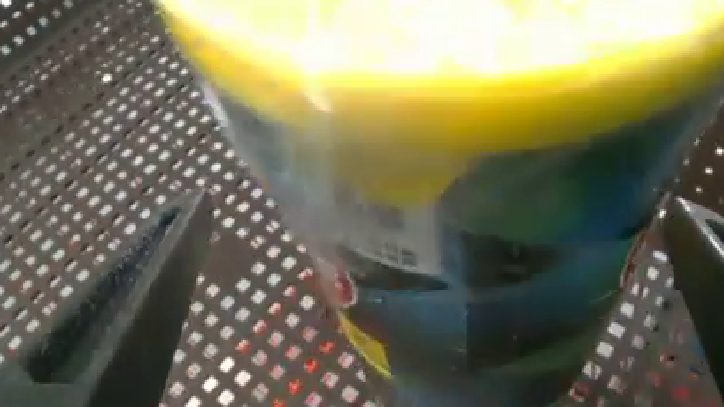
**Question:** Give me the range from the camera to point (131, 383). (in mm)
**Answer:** Approx. 88 mm

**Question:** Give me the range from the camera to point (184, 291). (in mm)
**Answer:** Approx. 112 mm

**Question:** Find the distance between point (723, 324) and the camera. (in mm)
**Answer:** Approx. 98 mm

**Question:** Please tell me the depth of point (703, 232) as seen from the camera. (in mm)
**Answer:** Approx. 107 mm

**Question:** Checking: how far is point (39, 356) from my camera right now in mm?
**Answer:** Approx. 82 mm

